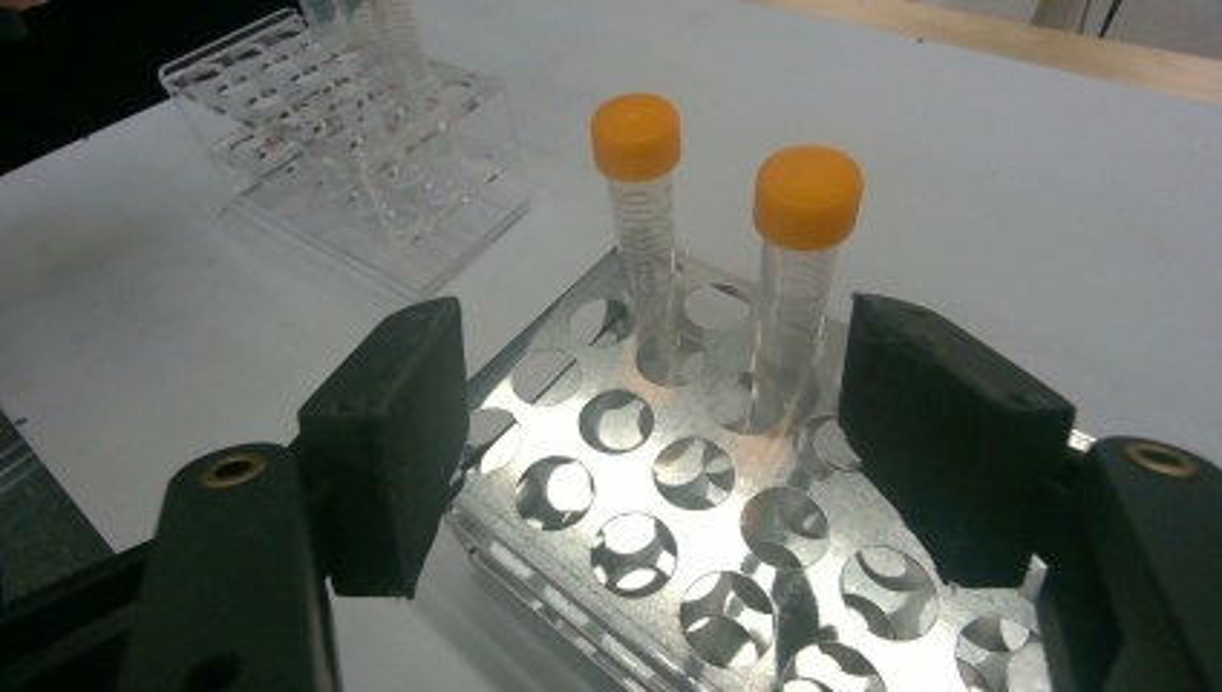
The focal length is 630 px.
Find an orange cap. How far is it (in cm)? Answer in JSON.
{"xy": [808, 180], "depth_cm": 12.2}
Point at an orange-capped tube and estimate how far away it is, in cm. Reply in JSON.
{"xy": [635, 122], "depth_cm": 14.3}
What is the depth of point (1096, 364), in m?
0.24
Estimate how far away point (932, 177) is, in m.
0.32
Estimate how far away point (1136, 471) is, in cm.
6.5
